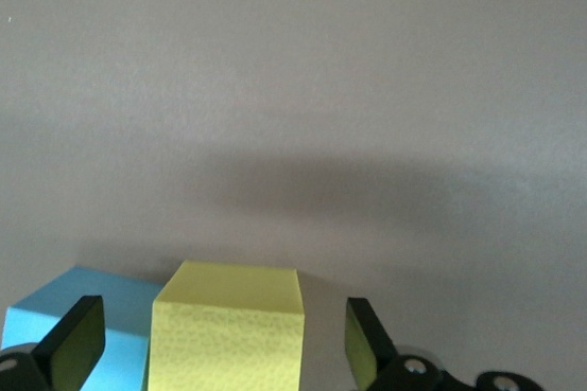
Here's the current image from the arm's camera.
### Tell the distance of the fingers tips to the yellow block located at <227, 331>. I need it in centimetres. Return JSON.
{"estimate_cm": 0.5}

